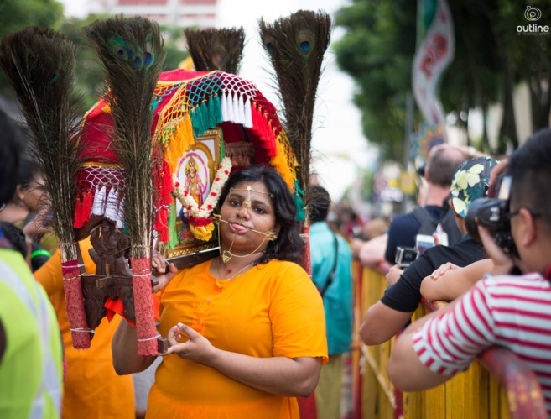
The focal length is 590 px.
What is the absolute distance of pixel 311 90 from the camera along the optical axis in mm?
3084

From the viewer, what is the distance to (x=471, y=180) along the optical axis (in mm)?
2754

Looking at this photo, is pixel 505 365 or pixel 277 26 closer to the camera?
pixel 505 365

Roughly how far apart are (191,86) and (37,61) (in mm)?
663

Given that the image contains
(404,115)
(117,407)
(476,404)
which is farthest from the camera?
(404,115)

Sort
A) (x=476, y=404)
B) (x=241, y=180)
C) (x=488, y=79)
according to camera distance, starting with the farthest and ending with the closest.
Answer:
(x=488, y=79), (x=241, y=180), (x=476, y=404)

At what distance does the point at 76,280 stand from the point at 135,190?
0.48 metres

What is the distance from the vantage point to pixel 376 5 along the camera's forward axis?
1973 cm

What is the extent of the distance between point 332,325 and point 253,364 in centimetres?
258

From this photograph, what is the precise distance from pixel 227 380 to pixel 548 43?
34.7 feet

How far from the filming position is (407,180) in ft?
60.1

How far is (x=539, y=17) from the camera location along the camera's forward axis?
10.1 metres

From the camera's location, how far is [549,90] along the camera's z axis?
442 inches

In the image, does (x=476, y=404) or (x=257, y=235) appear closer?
(x=476, y=404)

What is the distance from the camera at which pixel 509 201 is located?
1.61 meters

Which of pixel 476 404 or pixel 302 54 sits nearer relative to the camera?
pixel 476 404

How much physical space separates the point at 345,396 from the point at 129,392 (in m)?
4.48

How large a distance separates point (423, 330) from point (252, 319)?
99 centimetres

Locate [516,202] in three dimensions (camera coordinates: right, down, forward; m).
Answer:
(0.64, -0.02, 1.57)

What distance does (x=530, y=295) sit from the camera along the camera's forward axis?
143cm

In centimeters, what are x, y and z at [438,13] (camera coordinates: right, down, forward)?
(365, -440, 1324)

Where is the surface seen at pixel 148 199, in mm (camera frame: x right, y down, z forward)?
(-521, -41, 2416)

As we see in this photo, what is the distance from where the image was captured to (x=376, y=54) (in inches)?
918
